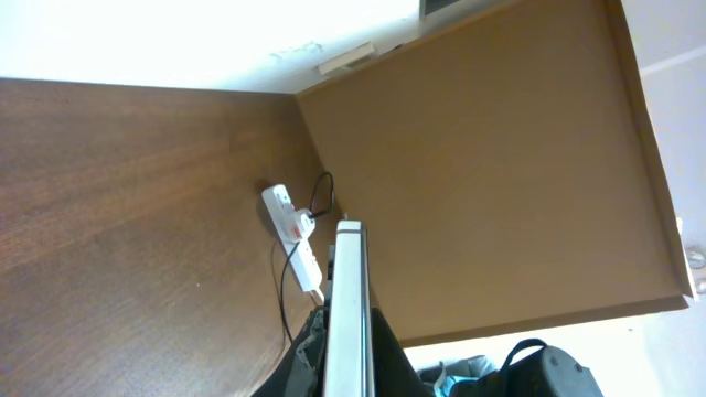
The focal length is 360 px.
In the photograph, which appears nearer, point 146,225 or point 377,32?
point 146,225

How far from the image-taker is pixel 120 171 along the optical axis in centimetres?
37.8

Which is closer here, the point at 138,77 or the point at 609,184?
the point at 138,77

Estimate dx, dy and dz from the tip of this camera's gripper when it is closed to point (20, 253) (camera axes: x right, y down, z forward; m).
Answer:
(-0.253, 0.007, 0.175)

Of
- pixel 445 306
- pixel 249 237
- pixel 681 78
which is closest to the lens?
pixel 249 237

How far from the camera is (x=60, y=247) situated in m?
0.297

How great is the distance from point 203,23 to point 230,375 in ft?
1.288

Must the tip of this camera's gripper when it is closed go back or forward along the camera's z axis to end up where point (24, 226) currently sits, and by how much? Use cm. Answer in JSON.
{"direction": "forward", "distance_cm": 18.4}

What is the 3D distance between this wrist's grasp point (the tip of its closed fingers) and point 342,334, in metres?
0.025

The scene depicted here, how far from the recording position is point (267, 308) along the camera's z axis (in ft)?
1.798

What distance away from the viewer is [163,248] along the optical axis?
399mm

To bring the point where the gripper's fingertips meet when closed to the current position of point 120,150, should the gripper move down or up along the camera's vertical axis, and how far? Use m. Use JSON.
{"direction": "up", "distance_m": 0.087}

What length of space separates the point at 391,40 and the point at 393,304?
0.738 m

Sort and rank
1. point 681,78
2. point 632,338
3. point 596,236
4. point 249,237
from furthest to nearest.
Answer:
1. point 632,338
2. point 681,78
3. point 596,236
4. point 249,237

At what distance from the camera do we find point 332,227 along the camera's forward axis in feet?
3.069

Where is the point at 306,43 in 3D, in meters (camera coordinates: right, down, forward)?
(-0.072, -0.237, 0.543)

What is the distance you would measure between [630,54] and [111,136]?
0.989 m

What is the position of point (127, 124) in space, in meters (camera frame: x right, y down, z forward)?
(-0.259, -0.086, 0.406)

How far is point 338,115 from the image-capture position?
3.236ft

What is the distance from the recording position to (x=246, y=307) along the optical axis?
0.503m

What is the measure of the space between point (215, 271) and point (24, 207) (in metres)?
0.218

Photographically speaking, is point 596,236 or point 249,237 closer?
point 249,237

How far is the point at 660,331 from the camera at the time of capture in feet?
7.773

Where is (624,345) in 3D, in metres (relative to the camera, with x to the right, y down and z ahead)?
(1.872, 1.012, 2.446)

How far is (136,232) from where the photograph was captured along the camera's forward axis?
1.219ft

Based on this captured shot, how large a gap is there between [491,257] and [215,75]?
31.99 inches

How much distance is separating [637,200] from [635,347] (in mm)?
2242
